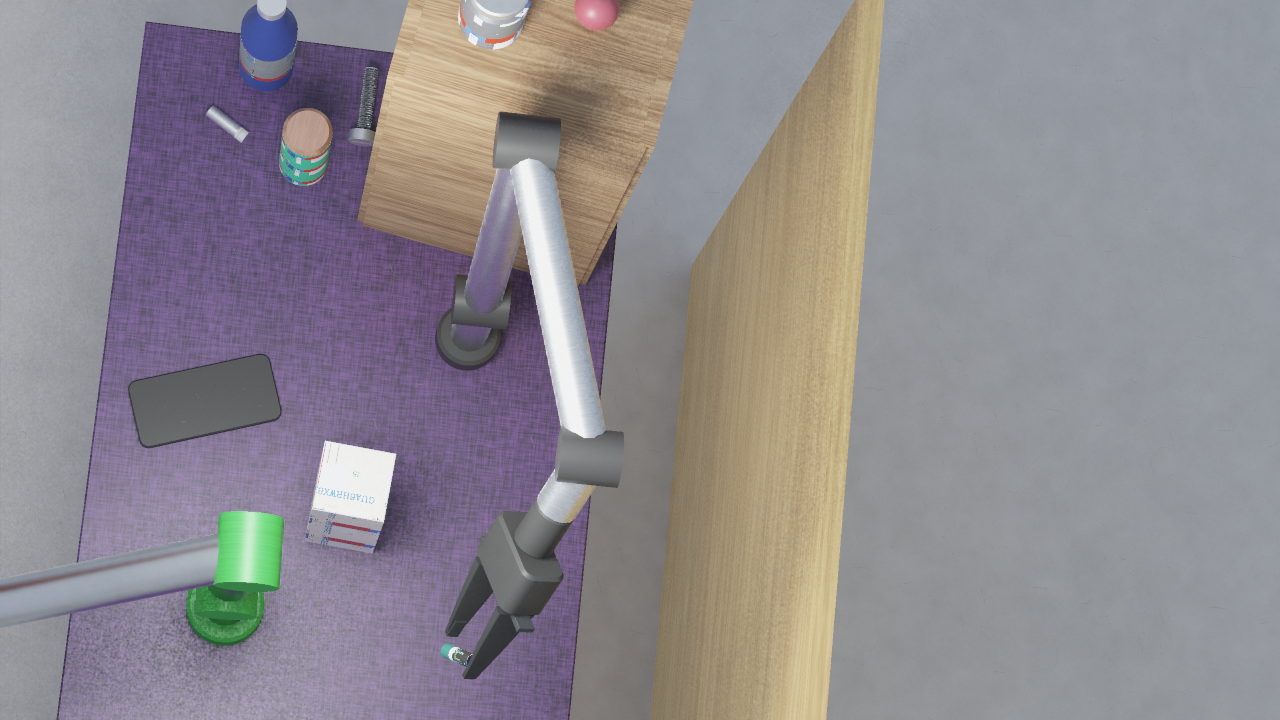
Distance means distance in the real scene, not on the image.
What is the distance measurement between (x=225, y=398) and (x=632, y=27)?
0.724m

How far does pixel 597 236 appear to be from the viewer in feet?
12.209

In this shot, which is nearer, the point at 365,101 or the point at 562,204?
the point at 562,204

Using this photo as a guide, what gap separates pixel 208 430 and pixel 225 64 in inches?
16.18

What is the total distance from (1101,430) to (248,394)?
144.2 centimetres

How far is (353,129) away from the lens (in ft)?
12.855

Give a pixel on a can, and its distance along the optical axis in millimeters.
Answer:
(305, 146), 3796 millimeters

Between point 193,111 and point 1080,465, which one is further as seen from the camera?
point 1080,465

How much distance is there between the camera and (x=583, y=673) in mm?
4695

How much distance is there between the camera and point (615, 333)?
4.795 m

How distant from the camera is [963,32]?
494.5 centimetres

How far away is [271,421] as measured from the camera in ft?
12.672

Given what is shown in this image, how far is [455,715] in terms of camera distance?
382.7cm

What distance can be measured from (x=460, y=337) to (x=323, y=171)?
0.814 ft

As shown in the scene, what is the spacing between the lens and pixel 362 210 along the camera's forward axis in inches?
152.54

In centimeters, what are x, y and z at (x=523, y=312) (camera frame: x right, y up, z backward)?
(-12.7, 5.2, -392.7)

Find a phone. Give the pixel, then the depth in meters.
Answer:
(204, 400), 3.854 meters

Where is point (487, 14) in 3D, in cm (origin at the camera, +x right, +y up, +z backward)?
(-14.0, 31.6, -328.6)

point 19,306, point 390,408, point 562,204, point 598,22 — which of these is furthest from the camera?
point 19,306
